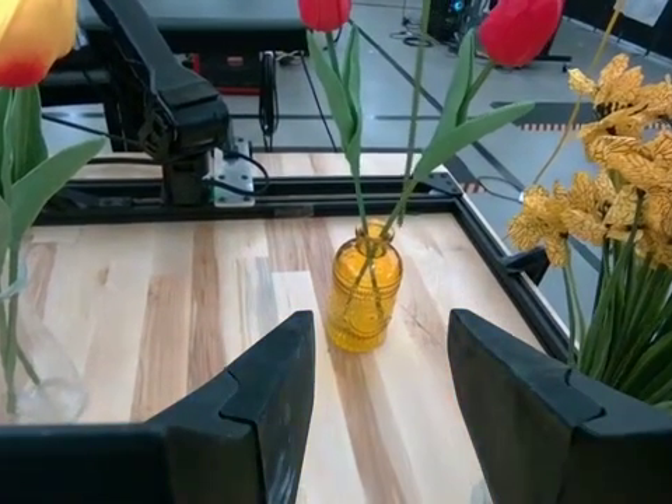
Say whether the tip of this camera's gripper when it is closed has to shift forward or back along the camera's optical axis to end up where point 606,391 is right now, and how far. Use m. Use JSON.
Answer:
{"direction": "back", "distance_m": 0.044}

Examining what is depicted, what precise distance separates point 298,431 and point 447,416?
1.150 ft

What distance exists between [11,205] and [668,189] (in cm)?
29.5

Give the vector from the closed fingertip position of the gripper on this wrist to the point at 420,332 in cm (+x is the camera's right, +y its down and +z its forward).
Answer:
(7.9, 6.7, 37.3)

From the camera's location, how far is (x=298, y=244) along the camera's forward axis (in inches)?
22.75

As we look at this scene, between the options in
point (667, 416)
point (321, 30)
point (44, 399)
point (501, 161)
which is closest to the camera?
point (667, 416)

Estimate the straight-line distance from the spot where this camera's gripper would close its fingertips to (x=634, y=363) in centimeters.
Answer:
16.0

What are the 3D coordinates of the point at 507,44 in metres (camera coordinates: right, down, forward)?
(0.096, -0.116, 0.250)

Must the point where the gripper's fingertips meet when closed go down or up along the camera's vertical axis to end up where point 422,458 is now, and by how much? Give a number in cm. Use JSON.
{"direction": "down", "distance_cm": 15.2}

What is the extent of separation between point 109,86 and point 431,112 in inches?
112.22

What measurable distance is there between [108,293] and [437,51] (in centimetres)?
468.8

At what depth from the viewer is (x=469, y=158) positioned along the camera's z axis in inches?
110.01

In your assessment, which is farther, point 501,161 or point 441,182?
point 501,161

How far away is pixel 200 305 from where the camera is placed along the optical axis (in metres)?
0.479

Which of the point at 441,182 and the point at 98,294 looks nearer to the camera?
the point at 98,294

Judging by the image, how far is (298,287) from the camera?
1.691ft

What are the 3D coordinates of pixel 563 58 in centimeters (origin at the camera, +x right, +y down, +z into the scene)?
(230.3, -196.3, 451.2)

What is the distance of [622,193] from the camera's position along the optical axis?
169mm

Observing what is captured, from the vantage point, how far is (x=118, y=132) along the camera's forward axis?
2.704 feet

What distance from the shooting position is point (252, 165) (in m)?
0.691

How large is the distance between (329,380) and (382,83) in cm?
362.7

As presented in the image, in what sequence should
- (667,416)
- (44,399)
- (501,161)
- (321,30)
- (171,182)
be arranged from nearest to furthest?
(667,416), (321,30), (44,399), (171,182), (501,161)

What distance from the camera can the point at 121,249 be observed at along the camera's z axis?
53.6 cm

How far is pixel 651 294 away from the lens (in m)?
0.187

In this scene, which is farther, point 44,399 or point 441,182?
point 441,182

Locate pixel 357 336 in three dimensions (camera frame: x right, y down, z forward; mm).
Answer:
(21, 82, 439)

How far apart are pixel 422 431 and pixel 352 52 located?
1.021 ft
